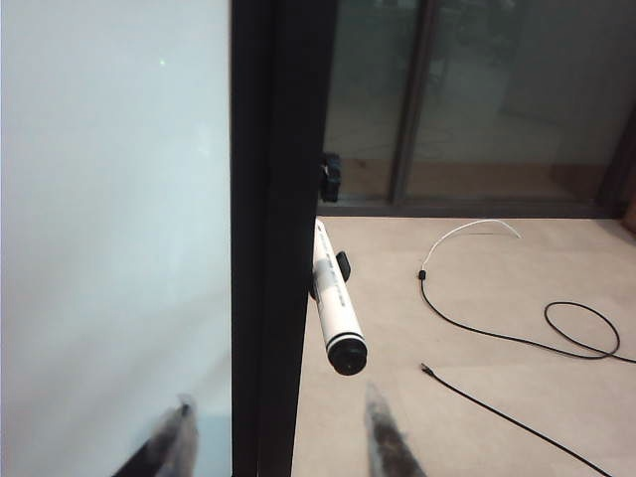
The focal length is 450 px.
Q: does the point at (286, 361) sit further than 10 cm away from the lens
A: yes
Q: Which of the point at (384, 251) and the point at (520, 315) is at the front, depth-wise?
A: the point at (520, 315)
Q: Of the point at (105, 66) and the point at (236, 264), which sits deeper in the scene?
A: the point at (236, 264)
